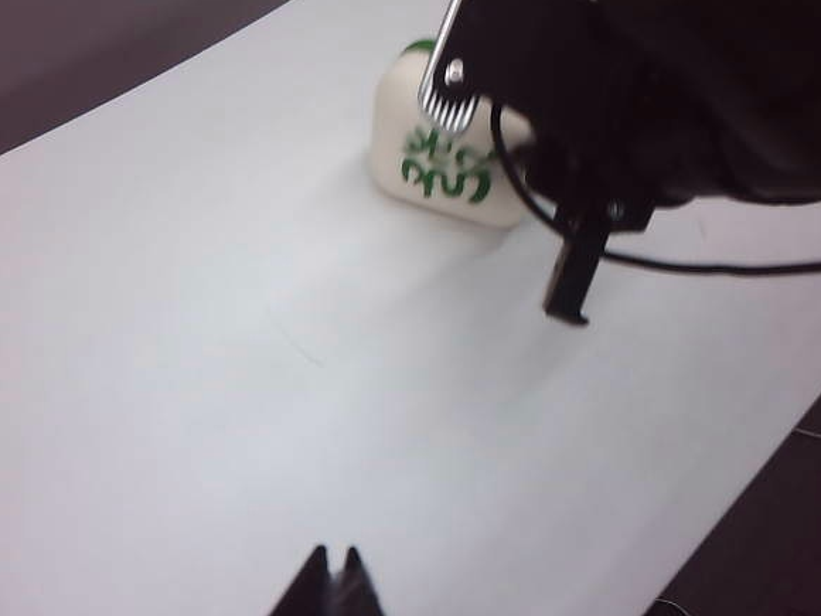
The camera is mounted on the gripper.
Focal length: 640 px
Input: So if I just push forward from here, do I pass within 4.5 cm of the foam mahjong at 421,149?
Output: Yes
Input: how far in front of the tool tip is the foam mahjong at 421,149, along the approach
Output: 28.3 cm
